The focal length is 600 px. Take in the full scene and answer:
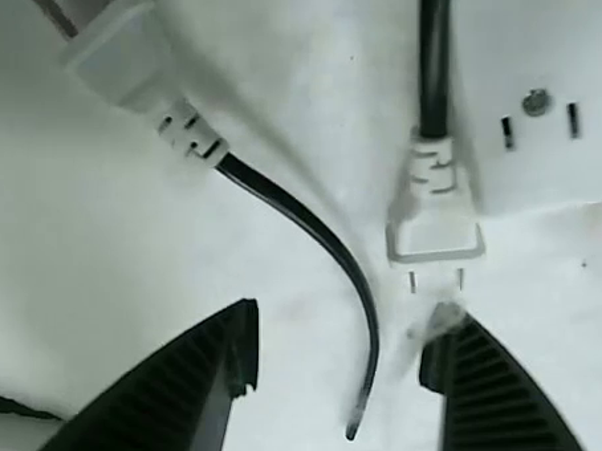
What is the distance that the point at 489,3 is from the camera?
106mm

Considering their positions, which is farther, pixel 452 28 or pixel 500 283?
pixel 500 283

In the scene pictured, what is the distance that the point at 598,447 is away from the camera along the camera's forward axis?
197 mm

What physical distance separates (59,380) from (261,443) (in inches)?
3.00

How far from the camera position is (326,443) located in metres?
0.214

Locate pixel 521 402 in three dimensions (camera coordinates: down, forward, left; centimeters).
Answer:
(2.9, 9.7, -3.6)

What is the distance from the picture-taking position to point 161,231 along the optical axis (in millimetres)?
168

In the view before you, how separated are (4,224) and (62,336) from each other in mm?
45

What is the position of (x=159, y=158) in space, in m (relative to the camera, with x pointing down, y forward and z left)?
(-0.017, 0.154, 0.036)

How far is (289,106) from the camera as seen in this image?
0.142 metres

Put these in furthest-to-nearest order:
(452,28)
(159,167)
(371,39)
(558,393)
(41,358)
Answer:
(41,358)
(558,393)
(159,167)
(371,39)
(452,28)

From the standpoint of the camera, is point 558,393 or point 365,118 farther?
point 558,393

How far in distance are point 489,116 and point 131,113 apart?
84 millimetres

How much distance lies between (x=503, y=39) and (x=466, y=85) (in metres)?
0.010

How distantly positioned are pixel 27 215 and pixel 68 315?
0.126 ft

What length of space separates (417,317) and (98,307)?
0.324 feet

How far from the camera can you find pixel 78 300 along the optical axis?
188mm

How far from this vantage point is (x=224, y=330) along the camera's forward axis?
123 millimetres

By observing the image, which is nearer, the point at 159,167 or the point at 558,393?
the point at 159,167

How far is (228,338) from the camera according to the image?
0.397 feet

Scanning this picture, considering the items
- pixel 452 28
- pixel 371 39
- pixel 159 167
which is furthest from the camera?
pixel 159 167

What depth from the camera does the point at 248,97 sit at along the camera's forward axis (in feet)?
0.465

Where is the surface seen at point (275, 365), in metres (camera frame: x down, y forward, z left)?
(0.046, 0.194, 0.008)
